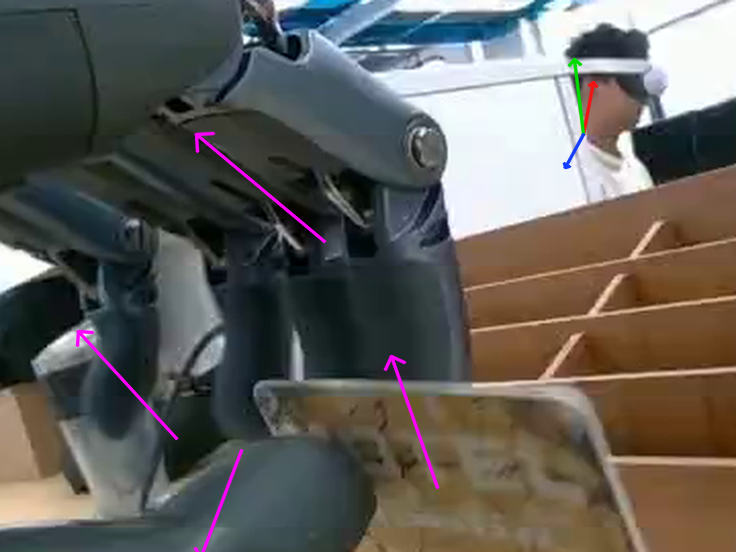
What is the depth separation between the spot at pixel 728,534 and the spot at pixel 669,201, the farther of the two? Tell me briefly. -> Approximately 10.4 cm.
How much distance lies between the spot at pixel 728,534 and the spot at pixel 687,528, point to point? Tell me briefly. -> About 0.8 cm.
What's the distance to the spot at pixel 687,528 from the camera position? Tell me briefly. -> Maybe 17.0 cm.
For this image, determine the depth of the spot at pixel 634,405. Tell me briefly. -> About 20.5 cm.
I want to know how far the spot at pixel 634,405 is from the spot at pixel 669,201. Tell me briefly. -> Straight line: 8.6 cm.
